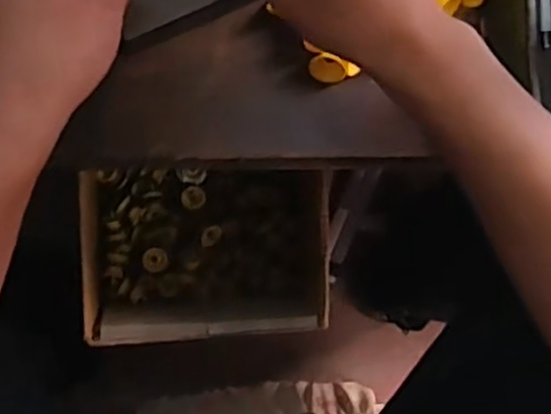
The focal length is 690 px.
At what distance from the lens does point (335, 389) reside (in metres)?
0.845

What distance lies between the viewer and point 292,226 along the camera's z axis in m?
0.752

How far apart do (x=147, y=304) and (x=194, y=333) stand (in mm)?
89

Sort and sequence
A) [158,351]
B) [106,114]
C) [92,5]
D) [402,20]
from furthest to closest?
[158,351]
[106,114]
[402,20]
[92,5]

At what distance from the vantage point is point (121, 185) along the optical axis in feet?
2.449

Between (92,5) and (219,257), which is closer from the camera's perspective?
(92,5)

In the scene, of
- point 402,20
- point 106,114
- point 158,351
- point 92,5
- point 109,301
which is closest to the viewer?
point 92,5

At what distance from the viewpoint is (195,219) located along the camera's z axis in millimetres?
734

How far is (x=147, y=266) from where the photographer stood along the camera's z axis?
28.61 inches

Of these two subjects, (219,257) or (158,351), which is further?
(158,351)

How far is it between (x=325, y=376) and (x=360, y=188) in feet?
0.795

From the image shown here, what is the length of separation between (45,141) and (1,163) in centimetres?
2.2

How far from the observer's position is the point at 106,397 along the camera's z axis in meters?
0.803

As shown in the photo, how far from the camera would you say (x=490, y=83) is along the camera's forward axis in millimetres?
342

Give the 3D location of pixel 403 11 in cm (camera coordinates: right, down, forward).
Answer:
(6.1, -9.4, 33.4)

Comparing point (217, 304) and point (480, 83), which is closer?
point (480, 83)

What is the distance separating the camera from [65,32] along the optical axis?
0.296 metres

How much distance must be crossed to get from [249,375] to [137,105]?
518 mm

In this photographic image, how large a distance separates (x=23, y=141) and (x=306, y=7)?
0.151m

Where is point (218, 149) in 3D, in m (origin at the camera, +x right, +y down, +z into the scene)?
(-0.037, -0.037, 0.447)

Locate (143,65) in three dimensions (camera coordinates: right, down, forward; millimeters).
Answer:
(-83, -89, 434)

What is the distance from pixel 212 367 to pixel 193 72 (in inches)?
20.00

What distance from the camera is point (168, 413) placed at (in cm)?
78.6
